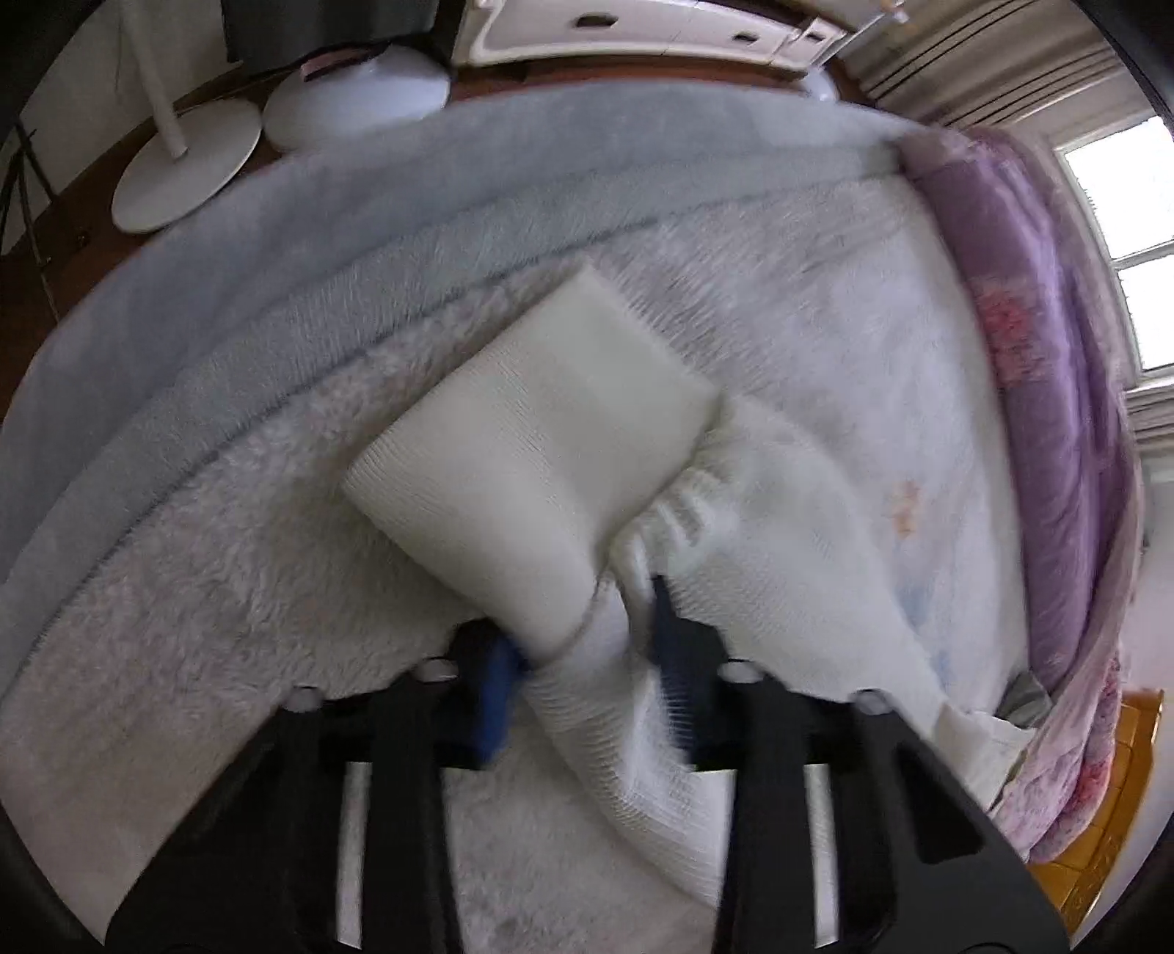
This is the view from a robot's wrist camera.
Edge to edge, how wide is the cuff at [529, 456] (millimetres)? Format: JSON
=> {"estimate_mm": 63}
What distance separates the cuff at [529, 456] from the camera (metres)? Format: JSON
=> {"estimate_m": 0.12}
